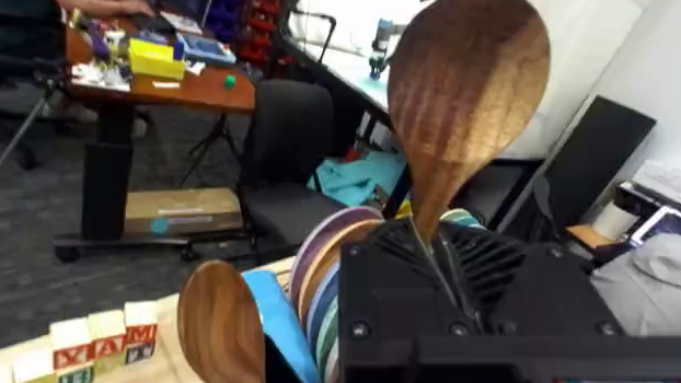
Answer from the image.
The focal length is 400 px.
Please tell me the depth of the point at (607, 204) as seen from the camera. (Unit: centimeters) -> 199.3
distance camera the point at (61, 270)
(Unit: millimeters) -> 1494
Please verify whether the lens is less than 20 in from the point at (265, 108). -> Nope.
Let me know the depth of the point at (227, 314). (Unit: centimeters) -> 27.7
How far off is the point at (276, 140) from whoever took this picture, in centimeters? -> 149.1
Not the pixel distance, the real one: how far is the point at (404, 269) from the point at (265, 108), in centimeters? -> 133.1
